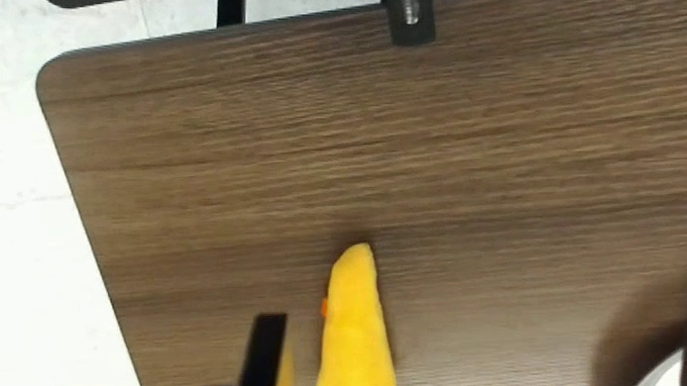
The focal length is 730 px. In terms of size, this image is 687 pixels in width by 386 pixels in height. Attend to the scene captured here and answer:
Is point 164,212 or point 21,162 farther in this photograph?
point 21,162

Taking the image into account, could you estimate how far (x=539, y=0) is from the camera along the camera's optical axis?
1.030ft

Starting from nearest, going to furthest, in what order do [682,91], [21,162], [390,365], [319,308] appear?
[682,91] < [390,365] < [319,308] < [21,162]

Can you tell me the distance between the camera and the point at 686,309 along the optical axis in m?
0.37

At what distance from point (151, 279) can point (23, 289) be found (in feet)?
3.09

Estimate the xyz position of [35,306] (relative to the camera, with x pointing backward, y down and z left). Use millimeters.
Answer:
(-1231, 192, 518)

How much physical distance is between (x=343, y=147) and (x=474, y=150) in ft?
0.20

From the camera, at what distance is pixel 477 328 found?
0.39 metres

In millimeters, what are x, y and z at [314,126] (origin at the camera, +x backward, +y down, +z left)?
(-345, -31, 13)

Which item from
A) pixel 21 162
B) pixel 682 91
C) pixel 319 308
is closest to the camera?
pixel 682 91

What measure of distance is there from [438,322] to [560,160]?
10.8 cm

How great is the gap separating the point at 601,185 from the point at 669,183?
0.03 meters

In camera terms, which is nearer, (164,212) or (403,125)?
(403,125)

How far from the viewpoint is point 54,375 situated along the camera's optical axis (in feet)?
4.22

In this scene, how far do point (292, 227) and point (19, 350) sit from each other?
108.3 centimetres

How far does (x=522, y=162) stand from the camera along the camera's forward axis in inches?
13.61

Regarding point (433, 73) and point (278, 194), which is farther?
point (278, 194)

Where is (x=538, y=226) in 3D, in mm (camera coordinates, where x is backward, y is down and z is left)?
(-359, 17, -97)

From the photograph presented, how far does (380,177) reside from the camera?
0.35 metres

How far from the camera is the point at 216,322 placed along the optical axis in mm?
397

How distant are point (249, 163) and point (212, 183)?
22 millimetres

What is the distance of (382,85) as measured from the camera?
0.34 metres

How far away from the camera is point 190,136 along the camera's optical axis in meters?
0.35
